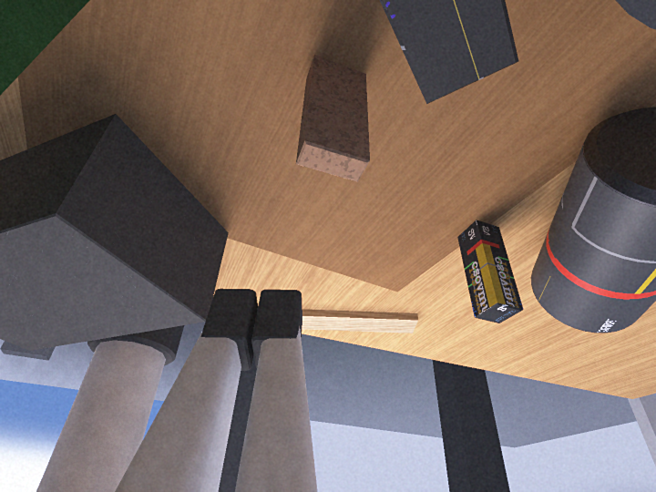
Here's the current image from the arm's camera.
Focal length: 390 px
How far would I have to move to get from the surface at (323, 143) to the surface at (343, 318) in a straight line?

0.25 m

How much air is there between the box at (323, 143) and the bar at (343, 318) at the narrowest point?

0.23 m

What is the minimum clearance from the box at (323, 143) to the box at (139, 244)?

0.10 m

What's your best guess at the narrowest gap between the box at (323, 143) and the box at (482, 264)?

0.12 m

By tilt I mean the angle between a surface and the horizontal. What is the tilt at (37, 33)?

90°

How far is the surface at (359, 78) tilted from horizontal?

90°

